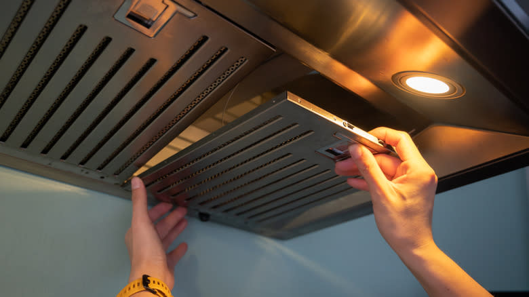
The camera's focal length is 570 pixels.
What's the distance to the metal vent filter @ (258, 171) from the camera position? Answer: 69.1 cm
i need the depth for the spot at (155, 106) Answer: 61.1 cm
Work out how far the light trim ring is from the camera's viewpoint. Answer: 57.9 cm
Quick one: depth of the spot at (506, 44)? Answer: 51.8 cm
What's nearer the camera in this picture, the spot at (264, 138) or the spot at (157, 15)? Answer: the spot at (157, 15)
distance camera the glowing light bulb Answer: 59.8 cm
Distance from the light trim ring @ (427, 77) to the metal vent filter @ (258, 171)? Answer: 23.0 cm
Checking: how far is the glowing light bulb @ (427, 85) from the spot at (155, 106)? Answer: 28.9 cm
